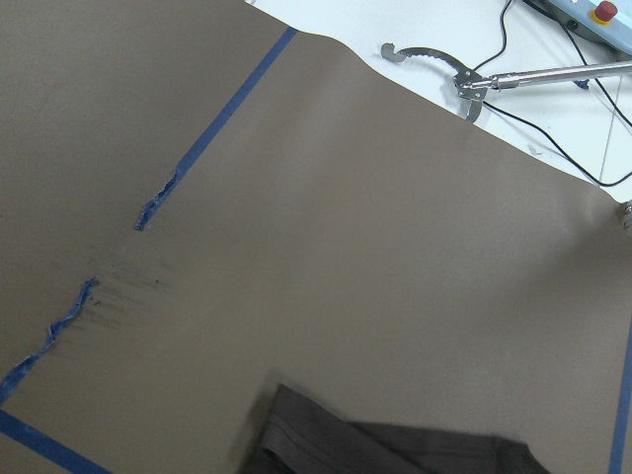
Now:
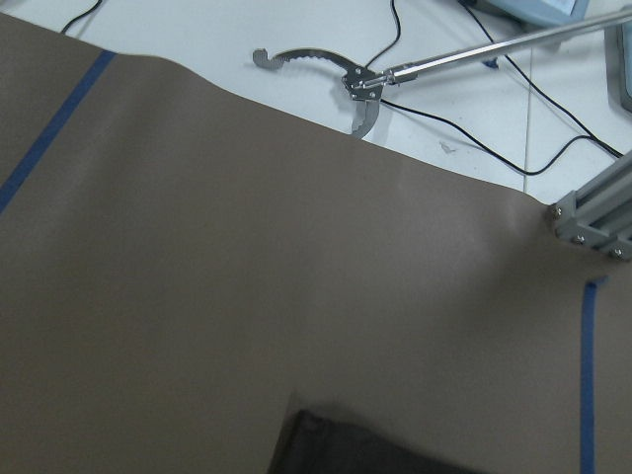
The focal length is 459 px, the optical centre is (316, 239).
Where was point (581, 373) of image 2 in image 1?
out of view
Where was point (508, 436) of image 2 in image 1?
out of view
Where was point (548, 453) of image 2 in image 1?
out of view
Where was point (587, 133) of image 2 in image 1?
out of view
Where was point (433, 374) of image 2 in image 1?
out of view
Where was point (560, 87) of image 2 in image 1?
out of view
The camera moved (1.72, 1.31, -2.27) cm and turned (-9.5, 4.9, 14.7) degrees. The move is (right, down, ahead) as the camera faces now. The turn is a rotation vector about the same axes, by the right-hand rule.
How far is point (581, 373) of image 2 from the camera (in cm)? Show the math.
Match in image 1: out of view, so can't triangulate
Estimated depth ≈ 37.7 cm
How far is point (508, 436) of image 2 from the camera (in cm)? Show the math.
Match in image 1: out of view, so can't triangulate
Estimated depth ≈ 34.9 cm
